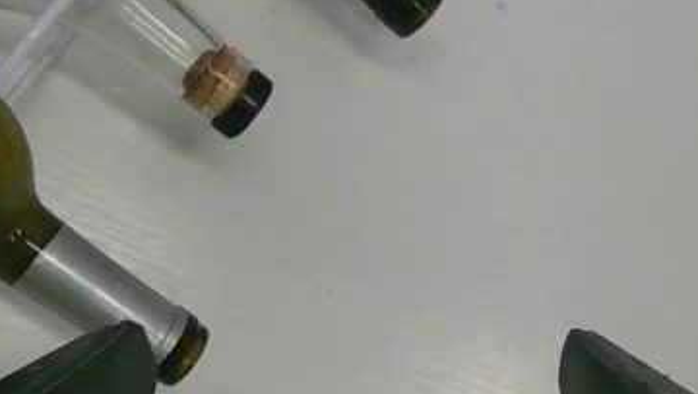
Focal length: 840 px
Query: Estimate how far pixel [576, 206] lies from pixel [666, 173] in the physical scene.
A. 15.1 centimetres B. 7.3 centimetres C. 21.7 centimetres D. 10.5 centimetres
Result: B. 7.3 centimetres
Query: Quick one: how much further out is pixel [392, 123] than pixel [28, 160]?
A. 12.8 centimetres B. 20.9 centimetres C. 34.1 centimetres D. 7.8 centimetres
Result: A. 12.8 centimetres
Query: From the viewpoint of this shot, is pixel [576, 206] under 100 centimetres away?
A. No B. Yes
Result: B. Yes
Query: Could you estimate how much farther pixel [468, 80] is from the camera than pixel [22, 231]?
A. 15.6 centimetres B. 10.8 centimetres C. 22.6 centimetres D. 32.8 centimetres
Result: A. 15.6 centimetres
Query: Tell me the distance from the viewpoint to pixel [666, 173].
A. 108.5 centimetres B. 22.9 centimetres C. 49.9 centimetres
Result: C. 49.9 centimetres
